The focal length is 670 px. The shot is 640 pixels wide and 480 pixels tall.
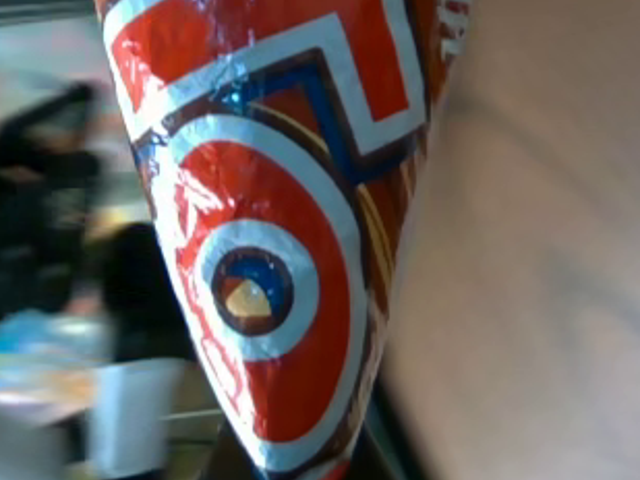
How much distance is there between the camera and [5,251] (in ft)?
1.10

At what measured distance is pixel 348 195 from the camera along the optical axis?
6.9cm

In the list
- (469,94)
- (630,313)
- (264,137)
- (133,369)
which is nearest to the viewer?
(264,137)

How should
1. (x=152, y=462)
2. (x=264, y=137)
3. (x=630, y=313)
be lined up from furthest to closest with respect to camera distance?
(x=152, y=462), (x=630, y=313), (x=264, y=137)

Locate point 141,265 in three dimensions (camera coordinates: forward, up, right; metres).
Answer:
(0.428, -0.016, -0.115)

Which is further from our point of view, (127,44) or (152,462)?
(152,462)

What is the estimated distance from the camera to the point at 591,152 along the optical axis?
0.886 feet

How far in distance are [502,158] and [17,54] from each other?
2.625 feet

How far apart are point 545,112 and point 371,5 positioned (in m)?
0.24

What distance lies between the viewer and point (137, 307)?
0.43 metres

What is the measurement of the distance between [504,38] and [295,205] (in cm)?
26.6

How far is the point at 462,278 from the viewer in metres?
0.35

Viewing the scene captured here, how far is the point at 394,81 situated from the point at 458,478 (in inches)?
13.65

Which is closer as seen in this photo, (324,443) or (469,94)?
(324,443)

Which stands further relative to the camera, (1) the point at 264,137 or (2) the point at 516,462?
(2) the point at 516,462

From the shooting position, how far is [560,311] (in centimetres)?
29.7

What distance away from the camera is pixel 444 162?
356mm

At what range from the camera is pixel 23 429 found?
0.52 meters

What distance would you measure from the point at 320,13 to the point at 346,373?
0.122 ft

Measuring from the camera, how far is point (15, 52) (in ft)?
2.92

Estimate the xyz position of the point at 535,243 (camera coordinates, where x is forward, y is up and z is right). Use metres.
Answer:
(0.304, -0.001, 0.095)

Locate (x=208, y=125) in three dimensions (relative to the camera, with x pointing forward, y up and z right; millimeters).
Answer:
(67, 12, -11)
